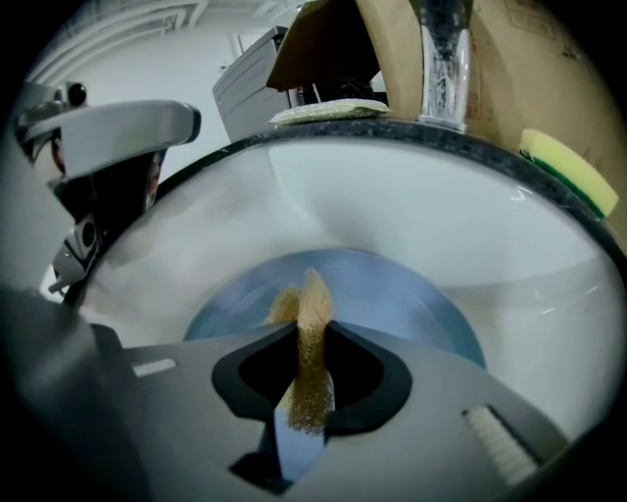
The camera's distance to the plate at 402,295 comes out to 142 mm.
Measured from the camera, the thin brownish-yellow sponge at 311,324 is 99 mm away.
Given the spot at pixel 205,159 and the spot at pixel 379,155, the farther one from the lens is the spot at pixel 205,159.
